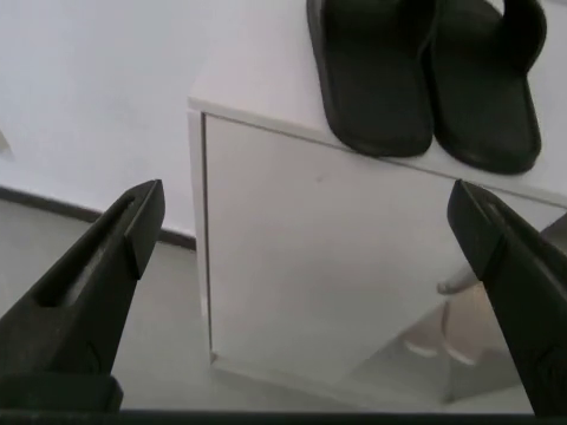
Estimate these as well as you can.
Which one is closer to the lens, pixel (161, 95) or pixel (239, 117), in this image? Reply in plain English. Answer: It looks like pixel (239, 117) is nearer.
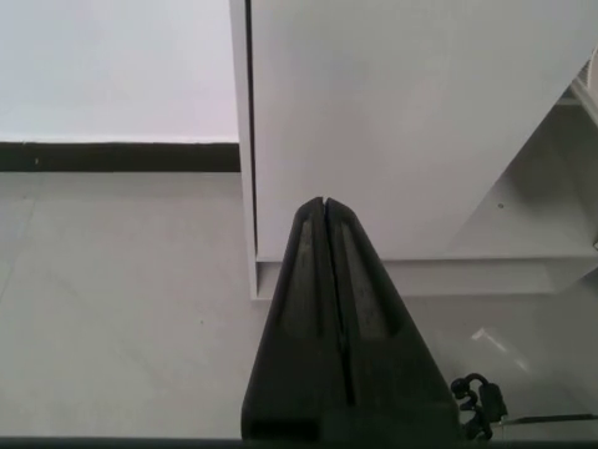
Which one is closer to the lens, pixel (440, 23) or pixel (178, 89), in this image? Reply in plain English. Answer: It looks like pixel (440, 23) is nearer.
